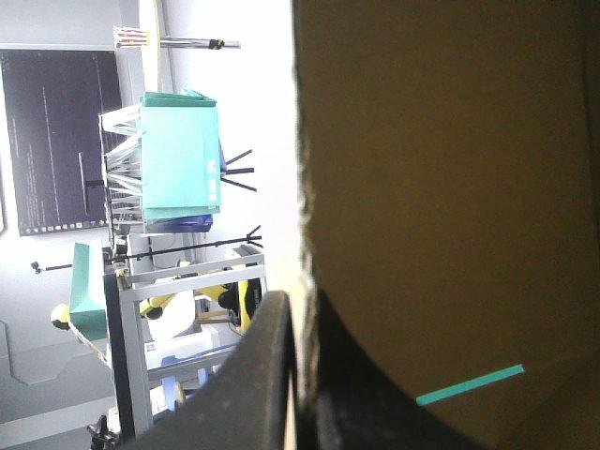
From where this photo was taken, how far away is pixel (240, 390)? Measure in m. Digits only. -> 0.07
Camera-to-pixel (176, 147) range? Measure in m. Digits only. -> 2.69
How far back from the lens is pixel (23, 96)? Measure in m. Digits only. -> 5.07
At what distance from the camera does pixel (161, 193) appear? Measure in m. Digits only. -> 2.71
Give me the direct distance from pixel (23, 96) to pixel (56, 299). Measure in m. Digits only. -> 2.23
Checking: how far is pixel (82, 126) from my camera right now? Measure in m. Digits only. -> 5.30
